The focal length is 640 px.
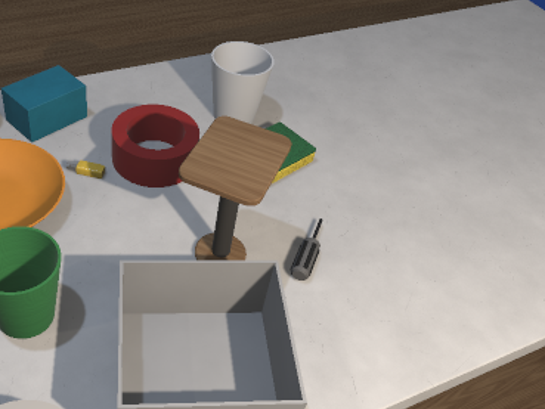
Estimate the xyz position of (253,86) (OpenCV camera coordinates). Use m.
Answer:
(-0.027, -0.160, 0.870)

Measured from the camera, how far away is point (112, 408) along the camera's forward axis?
0.59 meters

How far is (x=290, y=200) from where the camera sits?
0.84m

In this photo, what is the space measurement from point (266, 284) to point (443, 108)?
0.53 metres

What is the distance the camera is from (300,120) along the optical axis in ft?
3.17

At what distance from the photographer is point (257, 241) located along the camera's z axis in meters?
0.78

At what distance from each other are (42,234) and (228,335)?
21.9 centimetres

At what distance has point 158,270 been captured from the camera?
623 mm

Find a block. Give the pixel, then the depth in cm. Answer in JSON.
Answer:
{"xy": [45, 102], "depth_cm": 81.2}

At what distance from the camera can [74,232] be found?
2.414 feet

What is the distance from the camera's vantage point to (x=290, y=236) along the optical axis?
79.1cm

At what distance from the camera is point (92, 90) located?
3.071 feet

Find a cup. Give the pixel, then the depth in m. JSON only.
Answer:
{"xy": [15, 272], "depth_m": 0.639}

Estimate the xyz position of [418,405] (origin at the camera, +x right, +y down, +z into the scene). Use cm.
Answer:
(30.7, 42.6, 139.4)
